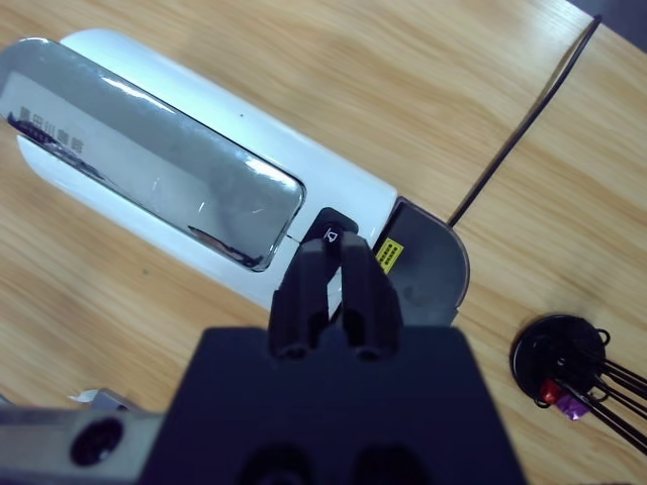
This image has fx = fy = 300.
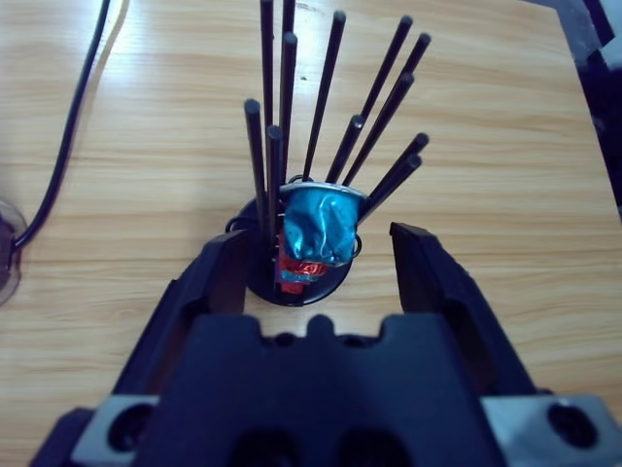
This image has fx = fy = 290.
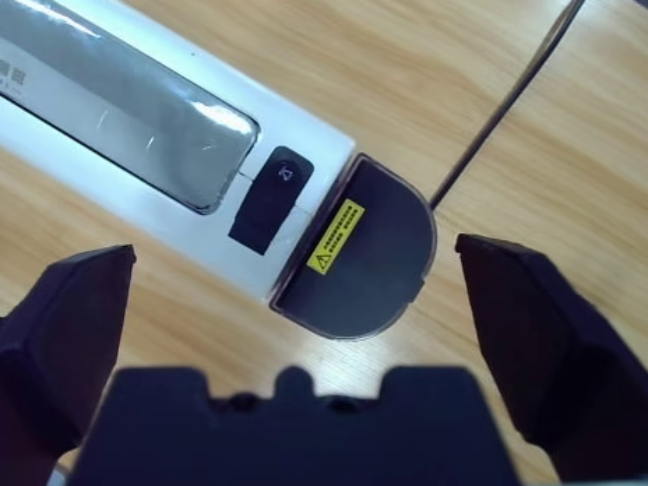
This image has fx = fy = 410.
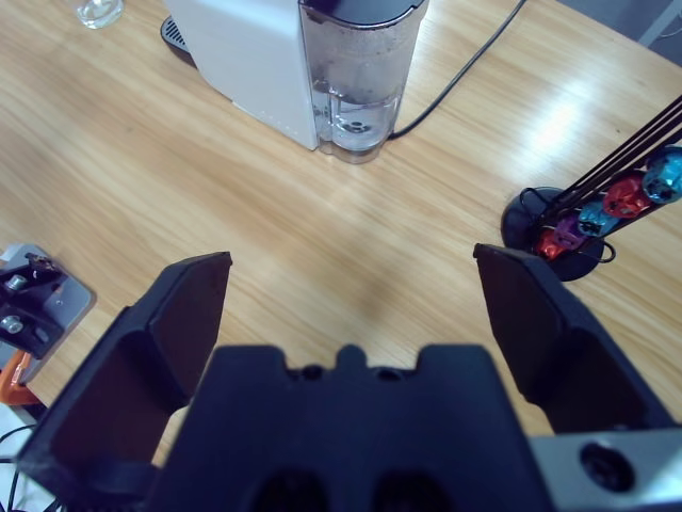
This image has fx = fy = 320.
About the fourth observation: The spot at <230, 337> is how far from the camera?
Approx. 31.8 cm.

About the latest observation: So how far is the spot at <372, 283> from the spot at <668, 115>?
Approx. 26.5 cm.

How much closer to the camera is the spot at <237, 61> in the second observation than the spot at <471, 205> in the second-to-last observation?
12.0 cm.

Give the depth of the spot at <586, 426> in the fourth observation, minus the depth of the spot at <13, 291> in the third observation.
-32.3 cm.

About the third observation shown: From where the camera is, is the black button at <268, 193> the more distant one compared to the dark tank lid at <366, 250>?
Nope.

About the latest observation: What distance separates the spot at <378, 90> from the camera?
Approx. 27.5 cm.

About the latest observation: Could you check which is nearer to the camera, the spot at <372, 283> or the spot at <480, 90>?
The spot at <372, 283>.

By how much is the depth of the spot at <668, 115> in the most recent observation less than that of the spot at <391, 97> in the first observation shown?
13.4 cm.

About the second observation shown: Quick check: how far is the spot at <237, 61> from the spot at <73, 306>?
Approx. 27.3 cm.

